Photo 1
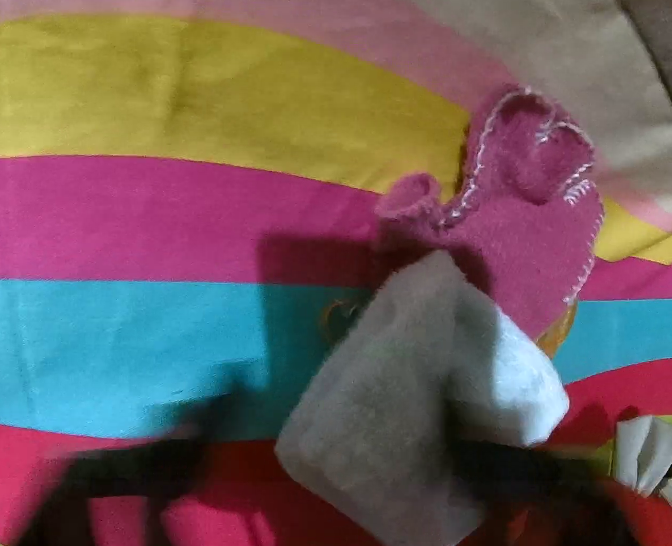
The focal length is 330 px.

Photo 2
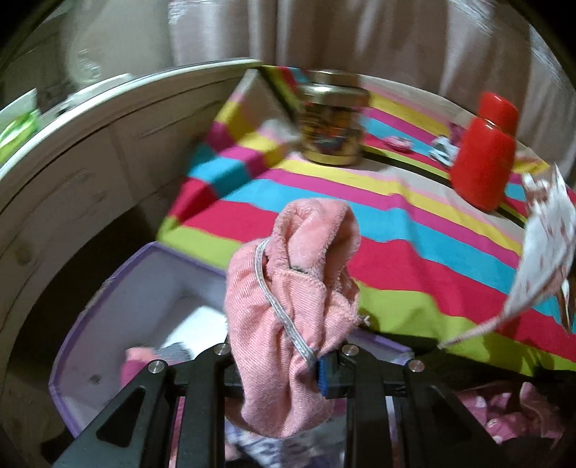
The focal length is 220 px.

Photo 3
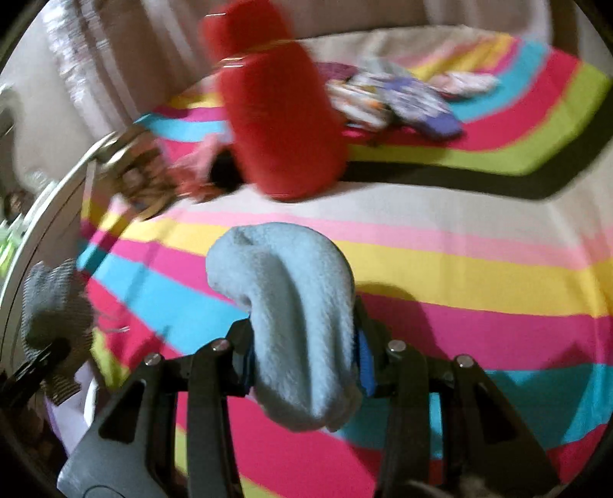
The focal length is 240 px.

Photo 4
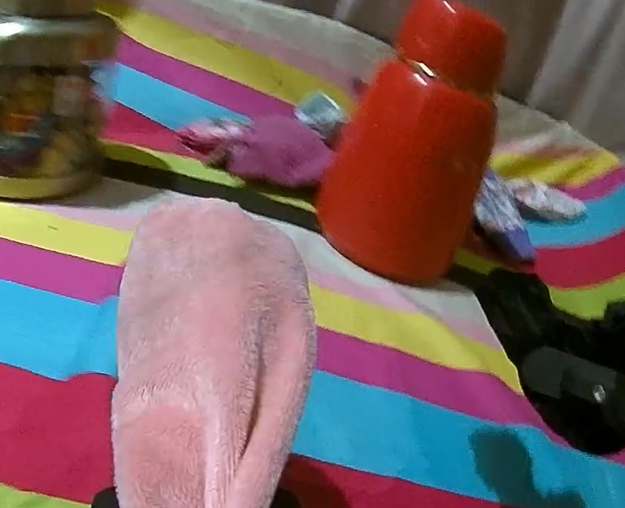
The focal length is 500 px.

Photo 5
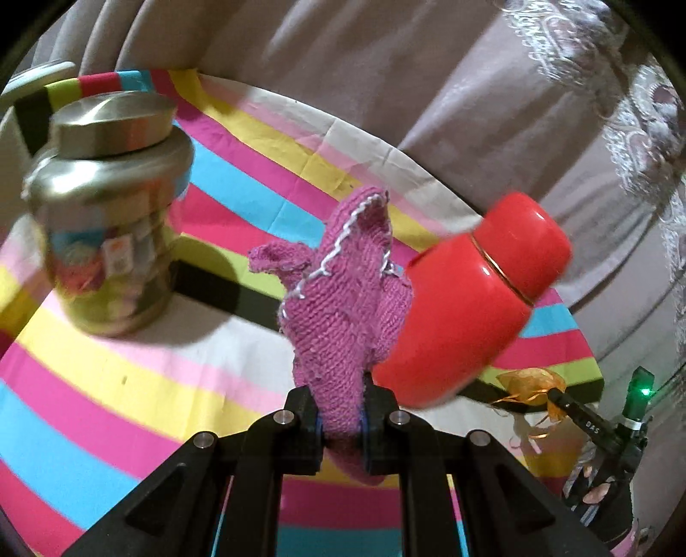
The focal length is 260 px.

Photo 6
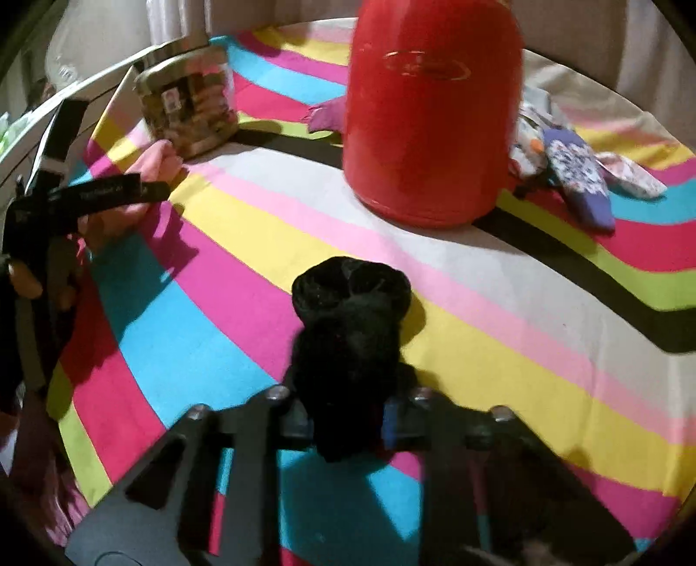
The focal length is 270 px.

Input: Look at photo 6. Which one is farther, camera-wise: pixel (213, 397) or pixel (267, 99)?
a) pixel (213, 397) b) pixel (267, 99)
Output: b) pixel (267, 99)
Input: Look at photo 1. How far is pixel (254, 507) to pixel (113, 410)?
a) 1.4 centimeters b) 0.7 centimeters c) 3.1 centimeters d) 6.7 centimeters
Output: d) 6.7 centimeters
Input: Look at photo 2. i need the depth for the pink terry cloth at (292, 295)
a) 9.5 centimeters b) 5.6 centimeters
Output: a) 9.5 centimeters
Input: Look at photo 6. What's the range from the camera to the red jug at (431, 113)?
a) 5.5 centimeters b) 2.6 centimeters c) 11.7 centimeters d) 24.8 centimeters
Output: c) 11.7 centimeters
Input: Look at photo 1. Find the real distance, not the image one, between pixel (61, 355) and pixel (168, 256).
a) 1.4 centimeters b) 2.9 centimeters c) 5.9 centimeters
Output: c) 5.9 centimeters
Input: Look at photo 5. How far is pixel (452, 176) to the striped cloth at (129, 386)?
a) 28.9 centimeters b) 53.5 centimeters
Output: b) 53.5 centimeters
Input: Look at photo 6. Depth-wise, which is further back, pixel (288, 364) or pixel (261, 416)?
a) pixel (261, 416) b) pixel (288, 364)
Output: b) pixel (288, 364)
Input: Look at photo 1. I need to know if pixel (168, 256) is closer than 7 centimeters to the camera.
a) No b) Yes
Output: a) No
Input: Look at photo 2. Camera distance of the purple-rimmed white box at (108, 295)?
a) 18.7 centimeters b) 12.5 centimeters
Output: a) 18.7 centimeters
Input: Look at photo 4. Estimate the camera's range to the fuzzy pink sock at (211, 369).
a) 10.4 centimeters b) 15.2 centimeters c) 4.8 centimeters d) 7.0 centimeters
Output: a) 10.4 centimeters
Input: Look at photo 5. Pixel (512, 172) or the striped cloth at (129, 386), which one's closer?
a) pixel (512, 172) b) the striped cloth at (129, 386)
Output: b) the striped cloth at (129, 386)
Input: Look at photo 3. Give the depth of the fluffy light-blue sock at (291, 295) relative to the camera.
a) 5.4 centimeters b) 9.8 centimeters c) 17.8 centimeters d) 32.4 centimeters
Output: b) 9.8 centimeters
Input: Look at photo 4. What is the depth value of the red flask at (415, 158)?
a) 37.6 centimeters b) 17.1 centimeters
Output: a) 37.6 centimeters
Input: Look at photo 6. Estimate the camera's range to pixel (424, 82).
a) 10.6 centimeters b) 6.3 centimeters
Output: a) 10.6 centimeters
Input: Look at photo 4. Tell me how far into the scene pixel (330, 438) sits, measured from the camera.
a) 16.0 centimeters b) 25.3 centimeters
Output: b) 25.3 centimeters
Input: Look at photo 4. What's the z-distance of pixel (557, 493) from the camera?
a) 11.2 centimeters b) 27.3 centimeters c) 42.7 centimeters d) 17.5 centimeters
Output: b) 27.3 centimeters
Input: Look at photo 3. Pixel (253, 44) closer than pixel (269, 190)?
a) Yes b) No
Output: a) Yes
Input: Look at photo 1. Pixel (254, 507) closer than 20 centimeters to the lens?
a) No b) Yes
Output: b) Yes
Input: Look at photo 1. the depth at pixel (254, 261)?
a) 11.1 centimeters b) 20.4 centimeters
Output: a) 11.1 centimeters
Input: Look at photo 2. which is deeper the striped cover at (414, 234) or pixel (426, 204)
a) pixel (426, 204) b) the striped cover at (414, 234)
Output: a) pixel (426, 204)
